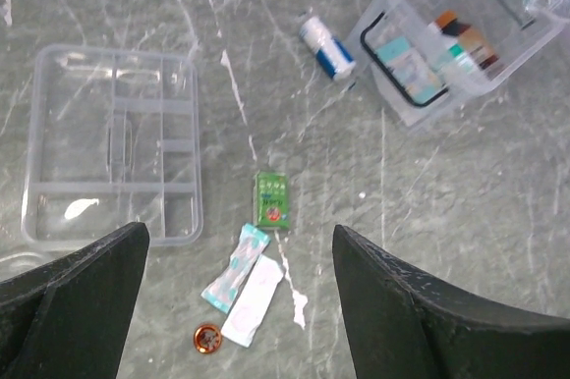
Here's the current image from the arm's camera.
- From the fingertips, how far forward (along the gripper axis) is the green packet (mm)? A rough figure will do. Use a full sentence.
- Projected onto the approach axis, the distance from the fingertips to the green packet comes to 149mm.
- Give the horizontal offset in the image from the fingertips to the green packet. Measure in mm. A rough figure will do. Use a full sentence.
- The lateral move that lines the hand up with the green packet is 14mm to the right.
